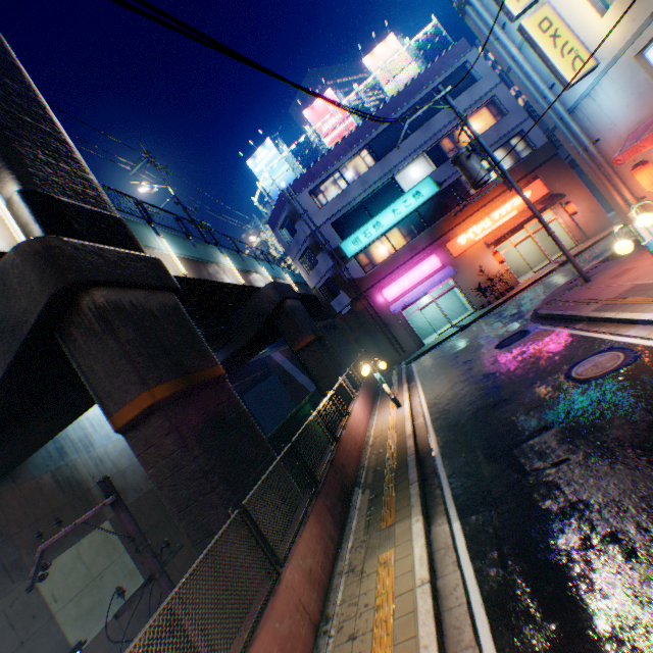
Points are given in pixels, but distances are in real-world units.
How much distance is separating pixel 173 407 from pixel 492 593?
681 cm

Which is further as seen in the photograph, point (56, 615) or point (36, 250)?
point (56, 615)

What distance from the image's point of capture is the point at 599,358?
762 cm

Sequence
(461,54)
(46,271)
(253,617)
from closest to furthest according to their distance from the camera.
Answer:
(253,617), (46,271), (461,54)

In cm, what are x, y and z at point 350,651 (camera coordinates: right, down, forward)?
(32, 438, 440)

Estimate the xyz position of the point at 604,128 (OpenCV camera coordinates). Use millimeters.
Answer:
(9327, -6657, 10953)

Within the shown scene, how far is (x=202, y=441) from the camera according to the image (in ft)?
25.3

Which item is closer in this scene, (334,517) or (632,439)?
(632,439)

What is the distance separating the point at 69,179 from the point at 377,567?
12.4 metres

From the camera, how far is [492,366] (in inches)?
457

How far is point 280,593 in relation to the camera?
16.0 feet

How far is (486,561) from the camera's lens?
15.1 feet

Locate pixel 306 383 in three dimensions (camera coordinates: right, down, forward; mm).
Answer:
(-3329, 9474, 54625)

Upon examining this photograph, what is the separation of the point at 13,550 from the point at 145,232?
1188 centimetres

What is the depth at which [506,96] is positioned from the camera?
848 inches

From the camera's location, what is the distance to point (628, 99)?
9.69 meters

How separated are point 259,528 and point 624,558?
4.69m

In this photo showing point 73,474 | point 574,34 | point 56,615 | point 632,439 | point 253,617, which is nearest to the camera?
point 253,617

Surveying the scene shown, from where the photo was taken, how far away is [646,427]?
5.00m

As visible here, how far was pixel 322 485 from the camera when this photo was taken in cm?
775

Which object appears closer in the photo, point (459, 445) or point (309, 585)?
point (309, 585)

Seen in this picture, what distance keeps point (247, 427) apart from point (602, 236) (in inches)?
895

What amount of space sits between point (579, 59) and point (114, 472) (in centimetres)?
2370
